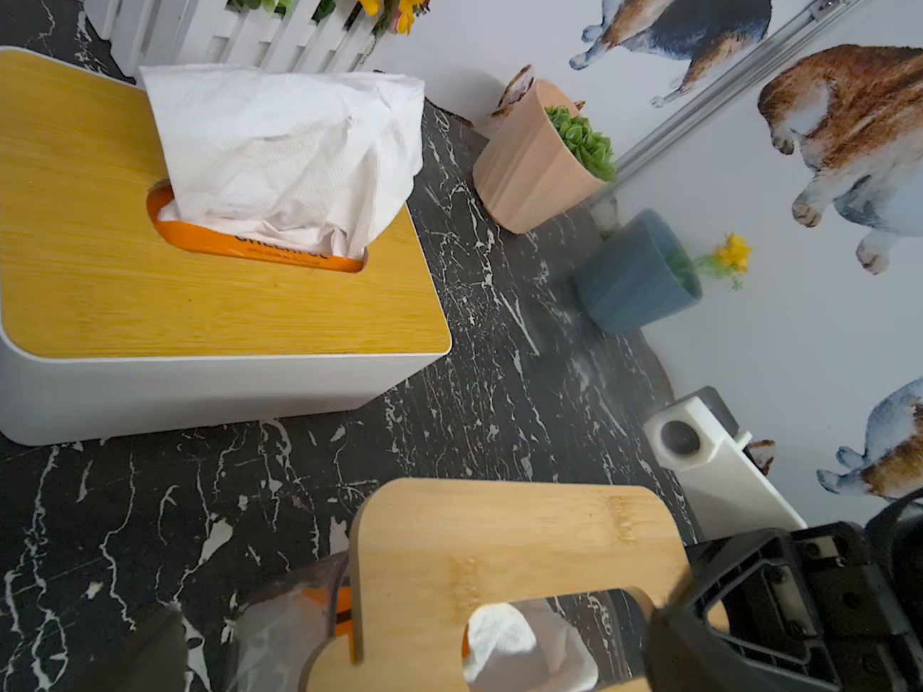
The tissue paper near (289,151) has a width of 0.074 metres.
Measured along its longest side, the tissue paper near (289,151) is about 0.116 metres.
Of the tissue paper near (289,151) and the white tissue box near (147,335), the shallower in depth is the white tissue box.
